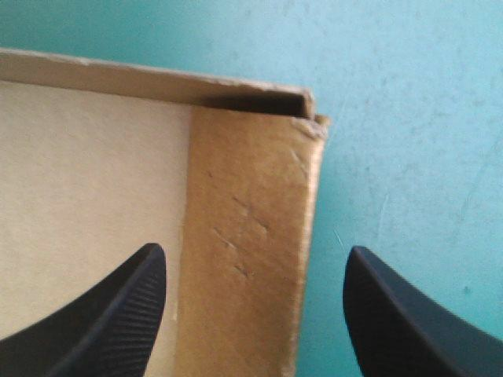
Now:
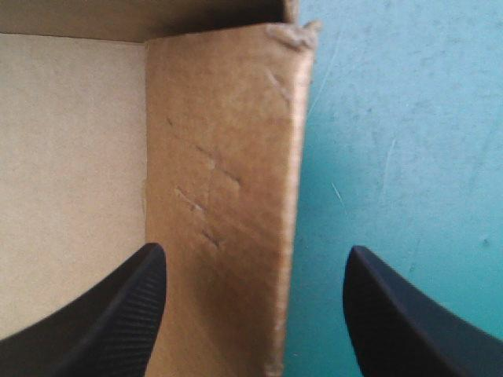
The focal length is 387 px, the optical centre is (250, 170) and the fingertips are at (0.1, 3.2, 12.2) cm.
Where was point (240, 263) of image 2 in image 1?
[265, 290]
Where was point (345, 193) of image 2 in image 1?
[345, 239]
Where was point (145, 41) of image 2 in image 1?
[189, 105]
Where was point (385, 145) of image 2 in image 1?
[380, 199]
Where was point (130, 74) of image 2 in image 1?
[172, 130]
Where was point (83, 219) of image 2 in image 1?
[119, 250]
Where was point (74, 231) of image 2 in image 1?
[109, 260]
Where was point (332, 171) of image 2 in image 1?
[335, 219]
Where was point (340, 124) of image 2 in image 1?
[342, 179]
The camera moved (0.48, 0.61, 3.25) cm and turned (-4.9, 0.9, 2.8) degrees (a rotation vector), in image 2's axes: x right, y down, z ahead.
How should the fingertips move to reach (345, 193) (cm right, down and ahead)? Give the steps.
In image 1: (345, 239)
Lens distortion: small
With the camera's turn undone = (345, 239) rotated by (4.9, -0.9, -2.8) degrees = (340, 201)
Disparity in y = 201 − 193 = 8 px, too small to triangulate
Depth by eye ≈ 19.2 cm
Right of the camera = (x − centre x) × depth ÷ focal length = (345 − 250) × 19.2 ÷ 387 = 4.7 cm
Down from the camera = (y − centre y) × depth ÷ focal length = (193 − 170) × 19.2 ÷ 387 = 1.1 cm
From the fingertips = (right, down, depth) − fingertips = (4.7, 1.1, 19.2) − (0.1, 3.2, 12.2) = (4.6, -2.1, 7.0) cm
Between the fingers? no
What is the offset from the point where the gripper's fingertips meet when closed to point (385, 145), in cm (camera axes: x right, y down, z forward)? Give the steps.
In image 1: (380, 199)
Lens distortion: small
With the camera's turn undone = (380, 199) rotated by (4.9, -0.9, -2.8) degrees = (373, 160)
Disparity in y = 160 − 145 = 15 px
Pixels from centre = 160 − 170 = -10 px
Depth = (focal length × move down − pixels from centre × move ahead) ÷ disparity = (387 × 0.61 − (-10) × 3.25) ÷ 15 = (236.07 − (-32.5)) ÷ 15 = 268.57 ÷ 15 = 17.9 cm
Right of the camera = (x − centre x) × depth ÷ focal length = (385 − 250) × 17.9 ÷ 387 = 6.2 cm
Down from the camera = (y − centre y) × depth ÷ focal length = (145 − 170) × 17.9 ÷ 387 = -1.2 cm
From the fingertips = (right, down, depth) − fingertips = (6.2, -1.2, 17.9) − (0.1, 3.2, 12.2) = (6.1, -4.4, 5.7) cm
Between the fingers? no
